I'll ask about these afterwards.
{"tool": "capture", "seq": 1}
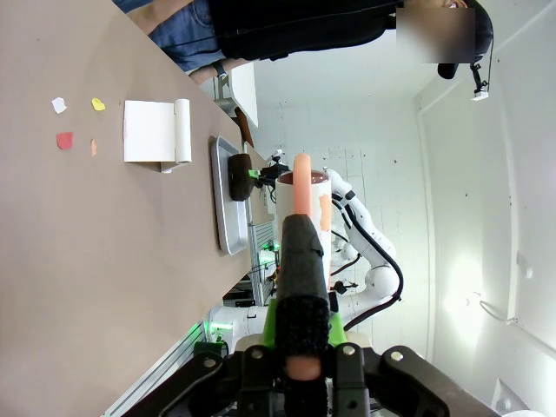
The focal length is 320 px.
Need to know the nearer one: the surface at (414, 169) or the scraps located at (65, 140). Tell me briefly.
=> I'd say the scraps located at (65, 140).
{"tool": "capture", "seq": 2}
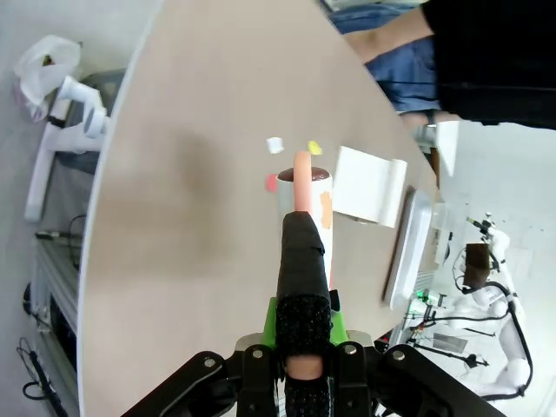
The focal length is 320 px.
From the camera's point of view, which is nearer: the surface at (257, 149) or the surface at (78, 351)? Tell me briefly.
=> I'd say the surface at (78, 351).
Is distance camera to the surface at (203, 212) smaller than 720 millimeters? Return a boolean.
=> true
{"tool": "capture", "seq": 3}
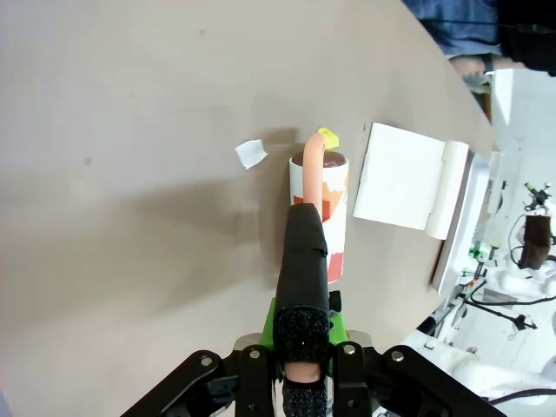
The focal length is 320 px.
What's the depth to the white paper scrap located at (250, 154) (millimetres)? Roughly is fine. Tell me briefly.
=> 215 millimeters.
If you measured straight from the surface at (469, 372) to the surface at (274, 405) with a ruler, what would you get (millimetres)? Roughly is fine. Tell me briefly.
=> Approximately 995 millimeters.
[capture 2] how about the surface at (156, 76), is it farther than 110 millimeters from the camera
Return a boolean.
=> true
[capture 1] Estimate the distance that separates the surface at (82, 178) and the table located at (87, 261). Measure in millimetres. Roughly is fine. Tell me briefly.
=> About 106 millimeters, straight-line.
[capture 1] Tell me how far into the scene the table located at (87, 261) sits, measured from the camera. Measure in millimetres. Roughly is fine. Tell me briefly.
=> Around 347 millimeters.
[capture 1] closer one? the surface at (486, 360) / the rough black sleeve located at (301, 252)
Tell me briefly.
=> The rough black sleeve located at (301, 252) is closer.
